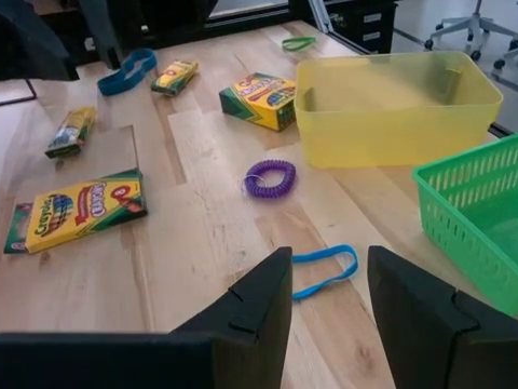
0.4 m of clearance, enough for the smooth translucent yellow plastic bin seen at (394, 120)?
Yes
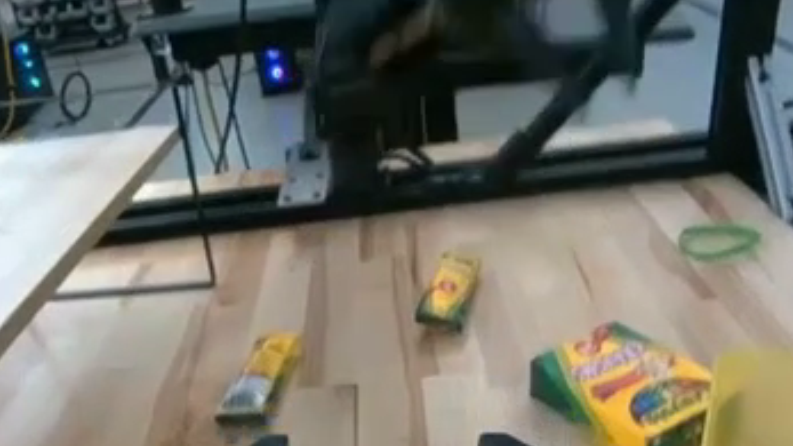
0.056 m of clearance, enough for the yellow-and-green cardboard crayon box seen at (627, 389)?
No
